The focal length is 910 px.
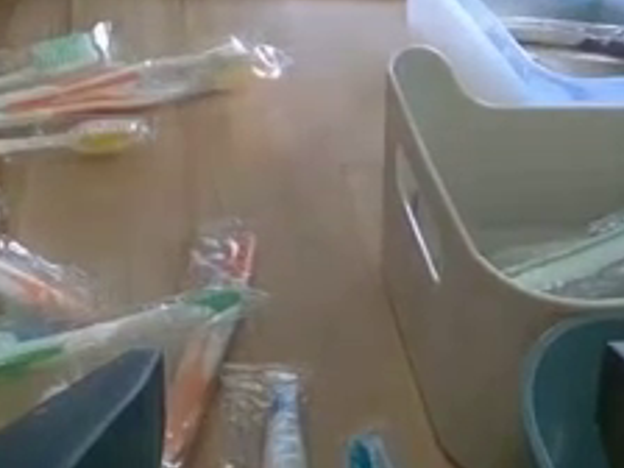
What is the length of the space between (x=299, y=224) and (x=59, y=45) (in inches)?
6.31

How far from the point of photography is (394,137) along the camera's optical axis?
0.297m

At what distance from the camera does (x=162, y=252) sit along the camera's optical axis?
0.339m

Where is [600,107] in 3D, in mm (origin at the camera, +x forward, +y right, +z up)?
(345, 111, 49)

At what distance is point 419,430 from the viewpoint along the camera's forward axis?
281 millimetres

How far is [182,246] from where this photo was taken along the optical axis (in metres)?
0.343

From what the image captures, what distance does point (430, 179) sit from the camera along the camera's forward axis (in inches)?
10.11

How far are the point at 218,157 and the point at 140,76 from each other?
0.212ft

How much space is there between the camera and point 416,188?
0.907 ft

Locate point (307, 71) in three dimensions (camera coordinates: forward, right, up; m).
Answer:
(0.469, -0.002, 0.085)

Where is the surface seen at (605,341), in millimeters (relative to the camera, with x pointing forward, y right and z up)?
(213, 69, -25)

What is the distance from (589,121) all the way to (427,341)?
0.411 ft

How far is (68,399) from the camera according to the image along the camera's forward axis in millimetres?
87

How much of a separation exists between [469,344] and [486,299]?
1.9cm

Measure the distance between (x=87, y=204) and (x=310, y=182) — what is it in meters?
0.093

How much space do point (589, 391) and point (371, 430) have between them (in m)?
0.081

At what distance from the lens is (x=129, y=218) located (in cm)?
35.4

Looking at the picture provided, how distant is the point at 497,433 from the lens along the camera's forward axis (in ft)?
0.824
